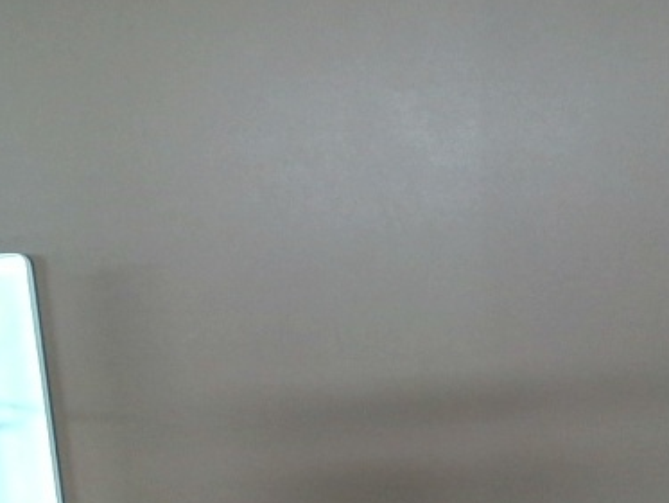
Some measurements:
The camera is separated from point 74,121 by 0.597 metres.
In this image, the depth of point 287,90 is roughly 0.572 metres.
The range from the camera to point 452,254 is 0.557 metres.
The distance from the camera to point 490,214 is 0.552 metres.
